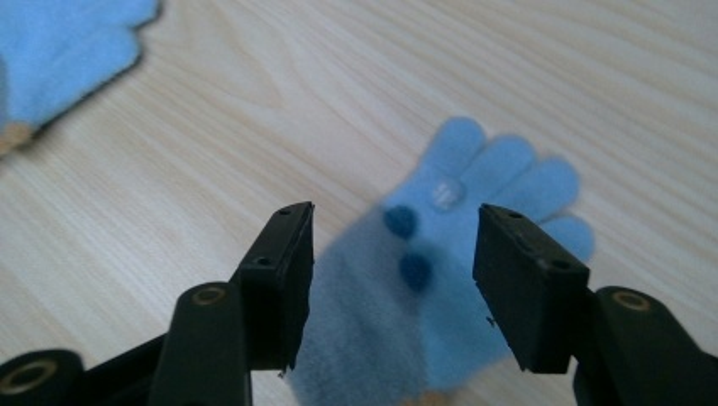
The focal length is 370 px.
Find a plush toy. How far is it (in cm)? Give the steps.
Location: (402, 337)
Edges: (364, 216), (506, 351)
Apparent size = √((506 − 364)² + (351 − 216)²) = 196 px
True size ≈ 7.5 cm
Depth = focal length × true size ÷ apparent size = 370 × 7.5 ÷ 196 = 14.2 cm
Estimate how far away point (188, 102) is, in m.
0.171
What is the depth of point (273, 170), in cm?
16.1
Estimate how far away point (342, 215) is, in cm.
15.4
